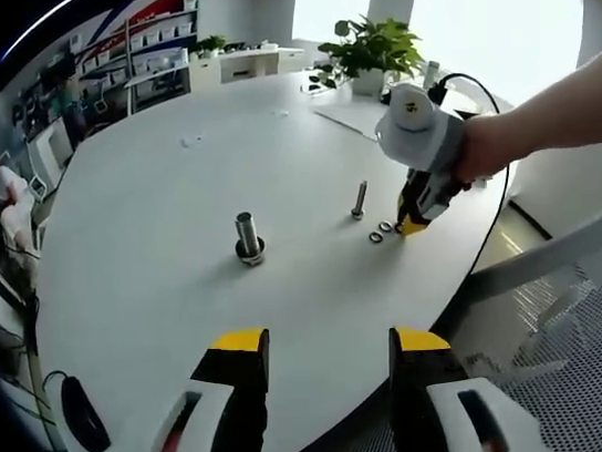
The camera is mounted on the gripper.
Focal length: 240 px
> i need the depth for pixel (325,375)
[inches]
Pixel (325,375) sits about 7.6 inches away.
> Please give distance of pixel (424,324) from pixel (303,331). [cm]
Best guess: 13.7 centimeters.
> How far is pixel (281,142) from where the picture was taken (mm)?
It's about 497 millimeters away.
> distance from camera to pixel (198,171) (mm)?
Roughly 421 millimeters.
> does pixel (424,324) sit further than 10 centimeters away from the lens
Yes
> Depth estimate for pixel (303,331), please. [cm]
It's about 22.5 centimeters away.
